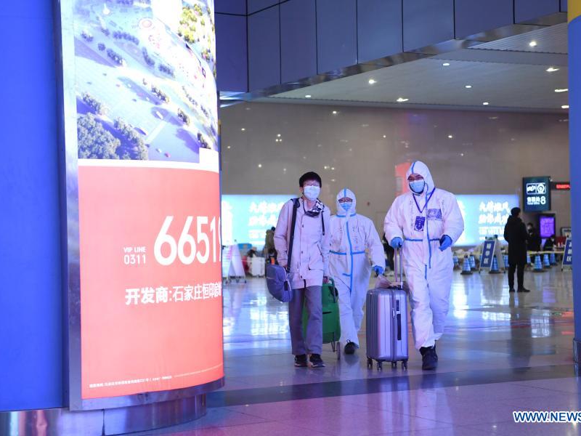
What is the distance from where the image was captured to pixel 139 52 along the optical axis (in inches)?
216

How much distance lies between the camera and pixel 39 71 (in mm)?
5448

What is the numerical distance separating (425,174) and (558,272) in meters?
22.2

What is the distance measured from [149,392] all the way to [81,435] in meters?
0.47

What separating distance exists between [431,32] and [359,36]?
2164 mm

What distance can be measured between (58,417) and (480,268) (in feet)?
85.2

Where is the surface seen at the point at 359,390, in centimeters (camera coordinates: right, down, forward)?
(57, 141, 722)

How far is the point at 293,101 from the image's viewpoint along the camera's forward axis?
32532mm

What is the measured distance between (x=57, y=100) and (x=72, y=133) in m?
0.29

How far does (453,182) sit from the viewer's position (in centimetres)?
3630

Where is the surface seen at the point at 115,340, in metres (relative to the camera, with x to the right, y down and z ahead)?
(-1.07, 0.75, 5.43)

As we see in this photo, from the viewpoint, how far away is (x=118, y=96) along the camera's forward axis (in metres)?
5.43

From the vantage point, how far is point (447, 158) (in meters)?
36.1

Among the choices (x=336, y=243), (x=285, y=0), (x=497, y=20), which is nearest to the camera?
(x=336, y=243)

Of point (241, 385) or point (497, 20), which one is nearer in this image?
point (241, 385)

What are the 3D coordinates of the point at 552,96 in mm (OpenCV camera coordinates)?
(9626, -4472, 32423)

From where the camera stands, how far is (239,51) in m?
18.5

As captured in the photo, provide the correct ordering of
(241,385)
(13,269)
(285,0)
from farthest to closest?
(285,0) > (241,385) > (13,269)

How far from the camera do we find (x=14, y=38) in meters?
5.40

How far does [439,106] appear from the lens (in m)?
34.8

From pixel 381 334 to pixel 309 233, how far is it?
4.09 feet

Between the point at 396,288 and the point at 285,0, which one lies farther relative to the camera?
the point at 285,0

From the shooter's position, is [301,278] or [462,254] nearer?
[301,278]
